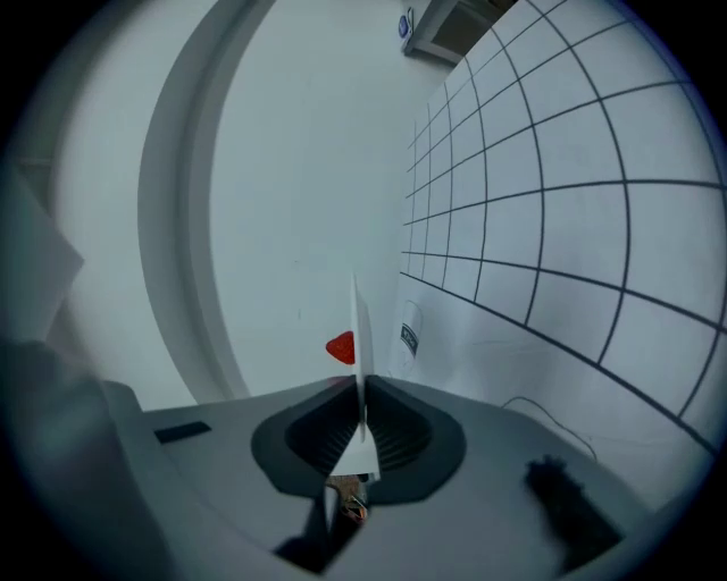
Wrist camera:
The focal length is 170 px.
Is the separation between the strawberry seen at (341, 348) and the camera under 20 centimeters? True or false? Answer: True
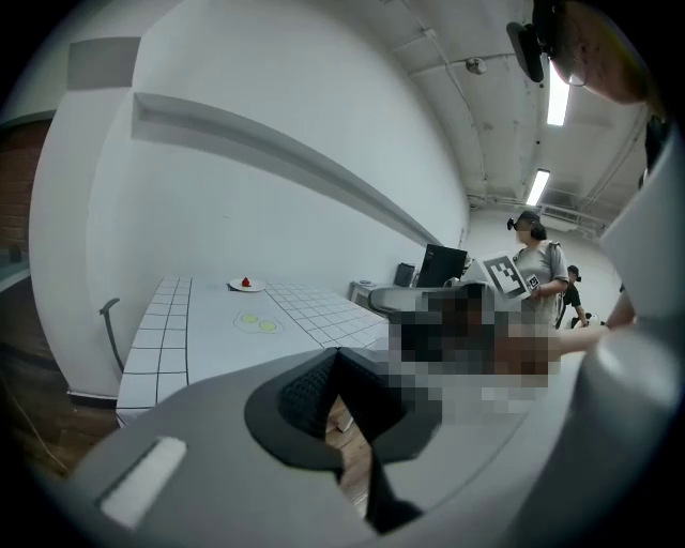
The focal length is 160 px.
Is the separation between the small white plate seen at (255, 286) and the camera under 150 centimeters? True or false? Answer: True
